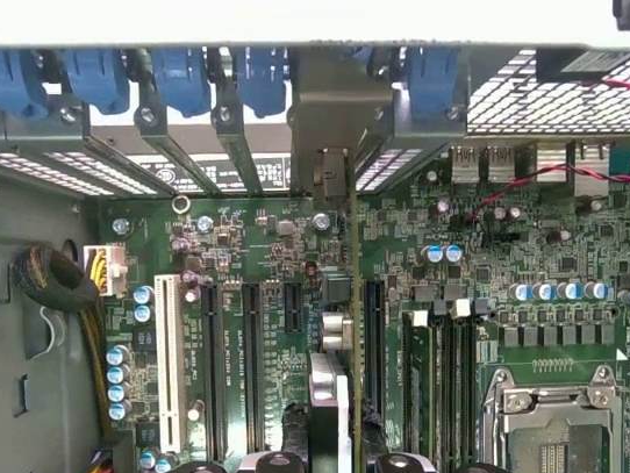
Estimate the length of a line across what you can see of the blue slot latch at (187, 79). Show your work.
True span ≈ 1.2 cm
Edge pixels: (157, 85), (205, 76)
Apparent span = √((205 - 157)² + (85 - 76)²) = 49 px
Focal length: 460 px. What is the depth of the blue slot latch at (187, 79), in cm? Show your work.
Depth = focal length · true span / apparent span = 460 · 1.2 / 49 = 11.3 cm
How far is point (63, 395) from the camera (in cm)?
20.1
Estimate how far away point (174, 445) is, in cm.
22.0
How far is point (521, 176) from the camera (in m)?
0.22
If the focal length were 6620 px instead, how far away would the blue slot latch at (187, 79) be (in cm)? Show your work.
Depth = focal length · true span / apparent span = 6620 · 1.2 / 49 = 162.1 cm
